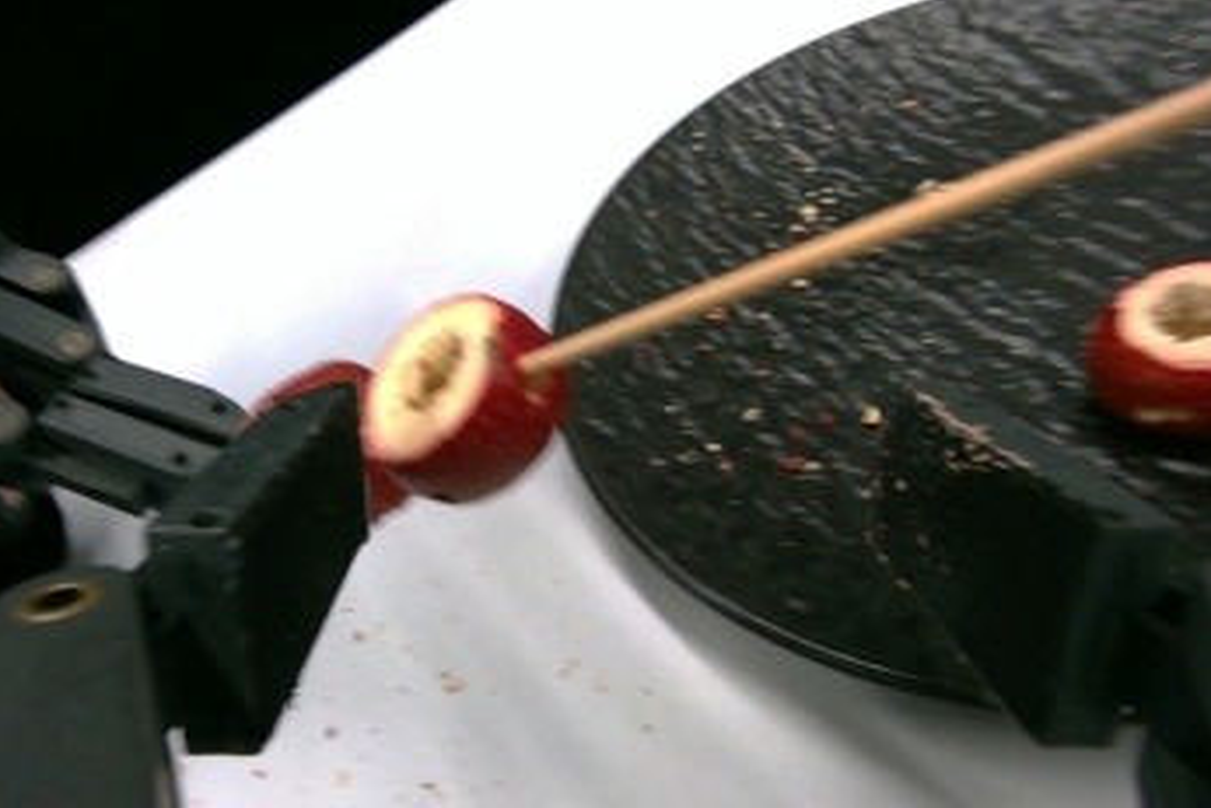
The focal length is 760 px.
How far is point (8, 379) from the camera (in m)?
0.17
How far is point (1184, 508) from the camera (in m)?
0.12
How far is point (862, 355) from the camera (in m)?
0.17
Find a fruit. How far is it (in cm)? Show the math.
Location: (1198, 344)
Endpoints: (1197, 264), (1197, 435)
Size in the image = 435 - 264 = 171 px
Physical size ≈ 3.0 cm
Distance from the camera = focal length × physical size / size in the image = 760 × 3.0 / 171 = 13.3 cm
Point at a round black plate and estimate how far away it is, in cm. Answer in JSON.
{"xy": [719, 435], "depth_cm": 17.0}
